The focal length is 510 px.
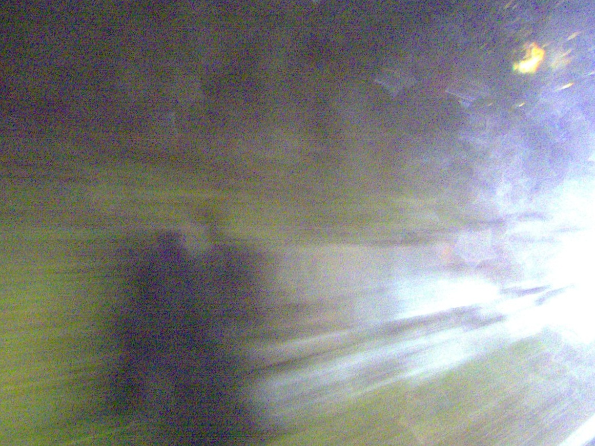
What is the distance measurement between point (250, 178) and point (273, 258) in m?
3.52

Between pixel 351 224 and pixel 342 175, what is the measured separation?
1.13 metres

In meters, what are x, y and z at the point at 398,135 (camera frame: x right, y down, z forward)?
(1.91, -1.62, 10.10)

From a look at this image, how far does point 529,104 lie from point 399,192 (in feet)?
26.7

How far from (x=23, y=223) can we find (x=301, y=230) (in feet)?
7.93

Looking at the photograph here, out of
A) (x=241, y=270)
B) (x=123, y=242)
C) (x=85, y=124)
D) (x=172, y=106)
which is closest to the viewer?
(x=241, y=270)

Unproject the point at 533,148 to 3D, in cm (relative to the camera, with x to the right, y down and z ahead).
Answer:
(679, -210, 1577)

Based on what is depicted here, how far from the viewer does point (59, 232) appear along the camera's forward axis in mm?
4240

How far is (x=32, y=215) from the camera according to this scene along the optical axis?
431cm

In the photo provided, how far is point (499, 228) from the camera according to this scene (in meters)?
5.42

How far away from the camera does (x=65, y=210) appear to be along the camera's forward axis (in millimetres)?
4453

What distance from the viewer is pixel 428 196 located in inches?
350

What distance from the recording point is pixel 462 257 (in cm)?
469

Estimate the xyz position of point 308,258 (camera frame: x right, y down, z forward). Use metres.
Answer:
(0.06, 0.21, 3.15)

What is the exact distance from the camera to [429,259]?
4.27 metres

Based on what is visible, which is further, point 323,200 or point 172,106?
point 323,200

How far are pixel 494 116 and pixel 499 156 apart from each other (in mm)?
1069

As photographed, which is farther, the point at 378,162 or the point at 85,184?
the point at 378,162

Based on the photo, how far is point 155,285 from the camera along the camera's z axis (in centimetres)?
418

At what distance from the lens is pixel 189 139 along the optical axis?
6385mm

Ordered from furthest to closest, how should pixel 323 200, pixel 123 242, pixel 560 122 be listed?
pixel 560 122
pixel 323 200
pixel 123 242

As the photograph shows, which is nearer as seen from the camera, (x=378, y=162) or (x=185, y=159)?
(x=185, y=159)

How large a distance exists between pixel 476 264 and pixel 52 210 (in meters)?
4.00
